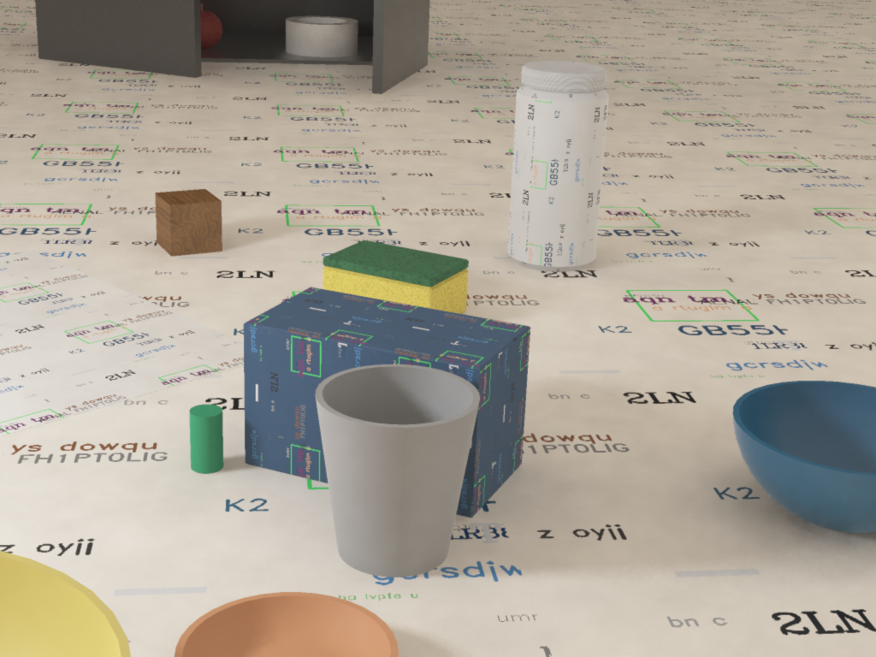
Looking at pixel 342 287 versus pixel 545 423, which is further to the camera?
pixel 342 287

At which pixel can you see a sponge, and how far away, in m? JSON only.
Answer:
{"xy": [399, 275], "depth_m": 0.886}

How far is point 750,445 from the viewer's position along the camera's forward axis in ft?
2.09

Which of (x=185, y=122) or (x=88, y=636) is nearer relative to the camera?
(x=88, y=636)

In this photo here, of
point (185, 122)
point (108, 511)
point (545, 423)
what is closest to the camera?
point (108, 511)

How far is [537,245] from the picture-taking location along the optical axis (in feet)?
3.35

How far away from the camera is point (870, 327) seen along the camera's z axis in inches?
36.89

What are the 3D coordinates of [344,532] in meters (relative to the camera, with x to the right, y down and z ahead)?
(-0.041, 0.090, 0.590)

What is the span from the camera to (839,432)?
705 mm

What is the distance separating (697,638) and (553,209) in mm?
508

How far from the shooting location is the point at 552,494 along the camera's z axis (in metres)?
0.67

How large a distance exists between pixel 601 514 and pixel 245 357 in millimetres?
194

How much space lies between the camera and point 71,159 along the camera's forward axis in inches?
52.39

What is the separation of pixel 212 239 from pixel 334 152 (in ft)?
1.27

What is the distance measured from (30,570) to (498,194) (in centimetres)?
84.3

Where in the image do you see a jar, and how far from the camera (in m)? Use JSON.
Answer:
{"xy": [558, 165], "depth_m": 0.999}

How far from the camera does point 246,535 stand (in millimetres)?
620

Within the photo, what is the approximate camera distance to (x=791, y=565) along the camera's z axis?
0.61m

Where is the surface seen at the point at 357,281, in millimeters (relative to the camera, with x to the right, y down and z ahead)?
(-55, -32, 903)
